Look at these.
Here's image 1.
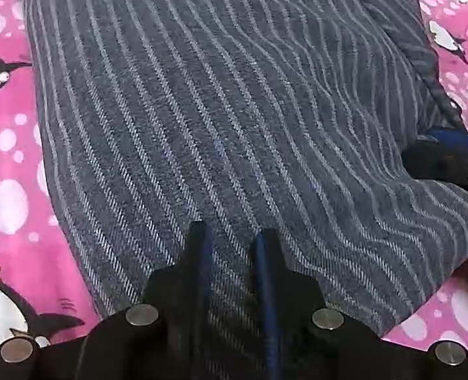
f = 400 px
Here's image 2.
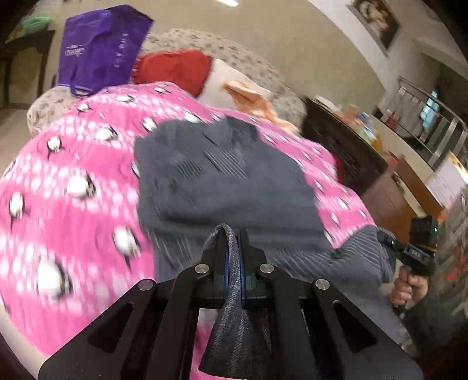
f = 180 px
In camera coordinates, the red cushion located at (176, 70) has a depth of 0.73m.
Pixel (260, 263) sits 0.09m from the camera.
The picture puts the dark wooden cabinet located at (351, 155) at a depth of 0.98m.
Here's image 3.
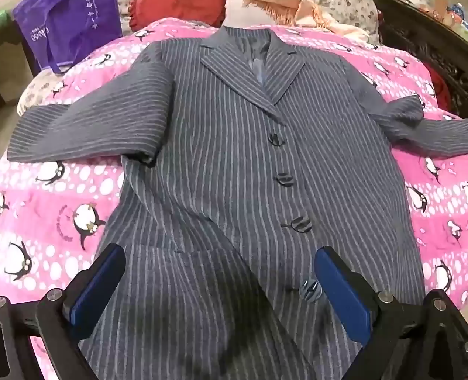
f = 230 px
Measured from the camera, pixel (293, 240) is 0.21m away.
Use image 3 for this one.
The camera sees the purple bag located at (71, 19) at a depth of 0.38m.
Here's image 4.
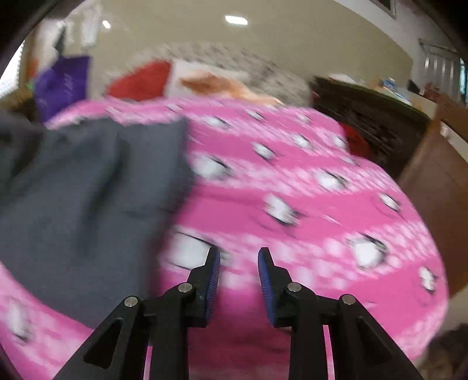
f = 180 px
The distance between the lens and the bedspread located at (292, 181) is 0.27m.
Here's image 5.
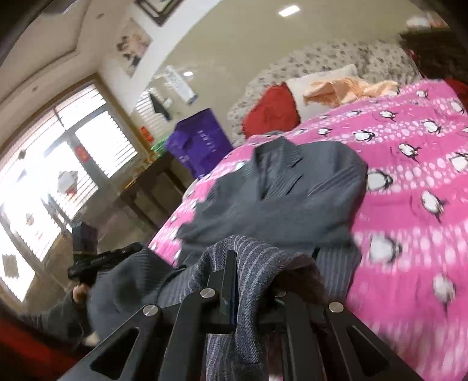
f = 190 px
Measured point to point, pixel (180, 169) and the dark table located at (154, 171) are 0.71m apart.
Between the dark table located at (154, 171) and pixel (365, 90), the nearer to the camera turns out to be pixel (365, 90).
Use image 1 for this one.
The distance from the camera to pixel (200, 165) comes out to 0.13m.
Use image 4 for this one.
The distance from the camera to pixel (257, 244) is 0.19m.
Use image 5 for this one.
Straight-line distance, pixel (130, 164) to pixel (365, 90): 2.88m.
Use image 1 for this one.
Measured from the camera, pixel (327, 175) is 0.13m away.
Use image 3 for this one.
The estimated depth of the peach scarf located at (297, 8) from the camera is 0.59m.
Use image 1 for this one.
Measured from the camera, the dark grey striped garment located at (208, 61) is 0.14m away.
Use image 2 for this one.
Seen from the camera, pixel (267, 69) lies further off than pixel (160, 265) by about 0.77m.
